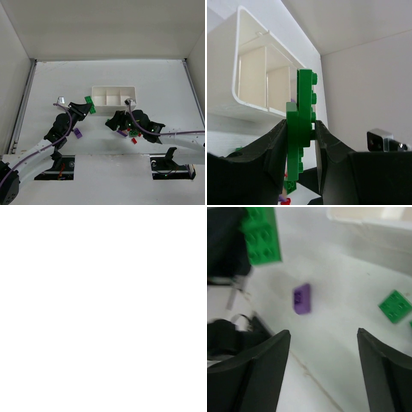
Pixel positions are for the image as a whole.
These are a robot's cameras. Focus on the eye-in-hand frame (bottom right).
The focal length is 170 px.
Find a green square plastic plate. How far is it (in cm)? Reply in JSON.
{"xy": [396, 306], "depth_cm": 21.0}
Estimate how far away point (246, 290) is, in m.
0.570
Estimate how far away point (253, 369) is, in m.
0.080
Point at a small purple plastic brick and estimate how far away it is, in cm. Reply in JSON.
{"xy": [302, 298], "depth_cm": 33.8}
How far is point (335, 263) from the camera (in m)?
0.314
